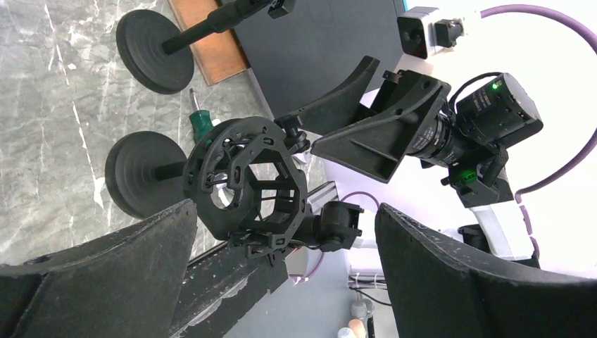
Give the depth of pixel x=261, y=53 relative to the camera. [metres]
That's 0.543 metres.

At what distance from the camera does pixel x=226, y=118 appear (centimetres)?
Its depth is about 51.8 centimetres.

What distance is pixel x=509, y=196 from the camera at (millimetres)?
It's about 371 millimetres away.

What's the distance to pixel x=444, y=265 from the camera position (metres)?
About 0.079 metres.

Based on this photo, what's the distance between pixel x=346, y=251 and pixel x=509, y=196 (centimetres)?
The distance is about 57.4 centimetres.

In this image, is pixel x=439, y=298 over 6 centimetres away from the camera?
Yes.

